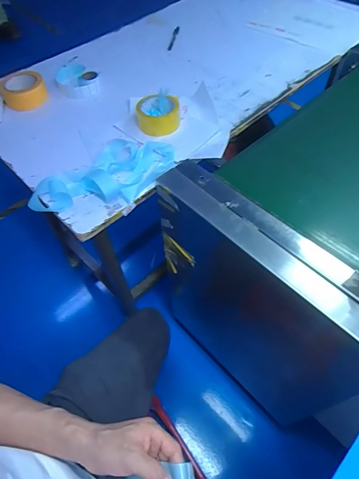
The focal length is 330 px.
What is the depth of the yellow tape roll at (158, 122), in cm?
76.9
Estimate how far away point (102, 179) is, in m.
0.634
